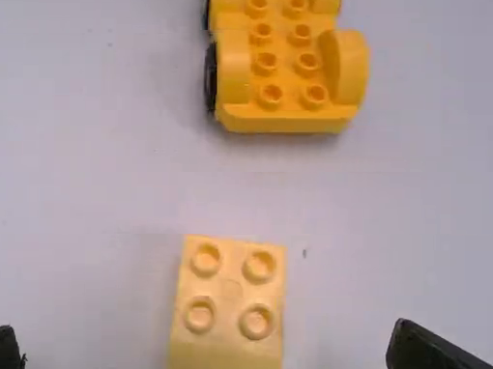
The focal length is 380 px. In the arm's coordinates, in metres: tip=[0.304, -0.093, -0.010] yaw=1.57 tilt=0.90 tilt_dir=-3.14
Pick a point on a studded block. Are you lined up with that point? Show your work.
Studded block: pixel (227, 322)
Going straight down, the gripper lands at: (203, 348)
Error right in the picture ≈ 0.007 m
Error up in the picture ≈ 0.007 m
Picture right, in the arm's axes = (cos(yaw), sin(yaw)) = (cos(1.57), sin(1.57)) = (0.001, 1.000)
Picture up, in the arm's axes = (-sin(yaw), cos(yaw)) = (-1.000, 0.001)
Move = error right * picture right + error up * picture up = 0.007 * (0.001, 1.000) + 0.007 * (-1.000, 0.001) = (-0.007, 0.007) m
Target = tip + move = (0.304, -0.093) + (-0.007, 0.007) = (0.297, -0.086) m
Distance to move = sqrt((-0.007)^2 + 0.007^2) = 0.010 m
Lined up (within 0.02 m)? 0.010 < 0.02, so yes
